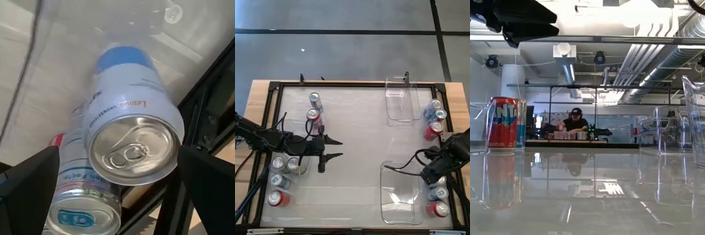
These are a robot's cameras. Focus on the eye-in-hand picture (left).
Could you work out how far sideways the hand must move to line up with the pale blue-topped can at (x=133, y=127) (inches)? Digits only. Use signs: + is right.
+0.3

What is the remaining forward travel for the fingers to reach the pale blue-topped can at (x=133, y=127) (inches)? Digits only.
0.5

